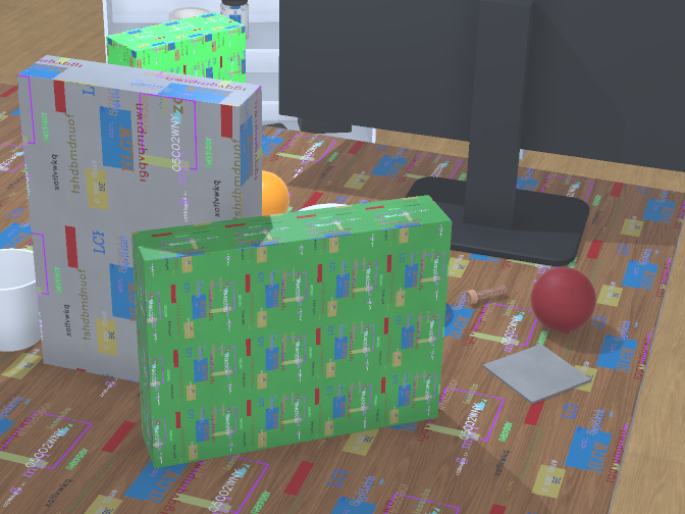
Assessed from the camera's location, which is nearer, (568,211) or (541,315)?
(541,315)

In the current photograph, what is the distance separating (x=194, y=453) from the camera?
119.6 cm

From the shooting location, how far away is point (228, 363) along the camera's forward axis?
1.164 metres

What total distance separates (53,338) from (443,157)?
0.662 metres

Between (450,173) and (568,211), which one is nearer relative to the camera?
(568,211)

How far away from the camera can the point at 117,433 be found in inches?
48.60

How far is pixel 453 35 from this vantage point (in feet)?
5.010

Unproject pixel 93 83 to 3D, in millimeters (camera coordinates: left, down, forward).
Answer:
(215, -150, 1176)

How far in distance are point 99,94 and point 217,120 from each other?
4.29 inches

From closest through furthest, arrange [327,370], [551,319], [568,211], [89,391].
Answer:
[327,370], [89,391], [551,319], [568,211]

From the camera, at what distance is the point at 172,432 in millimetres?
1178

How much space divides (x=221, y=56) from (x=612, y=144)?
460 mm

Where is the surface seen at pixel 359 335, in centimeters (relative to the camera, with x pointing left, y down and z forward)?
(-1.5, 6.8, 119.4)

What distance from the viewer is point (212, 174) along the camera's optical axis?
1176 mm

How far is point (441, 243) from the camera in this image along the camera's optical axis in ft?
3.861

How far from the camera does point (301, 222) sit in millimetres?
1158

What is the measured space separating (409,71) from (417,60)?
0.057 ft
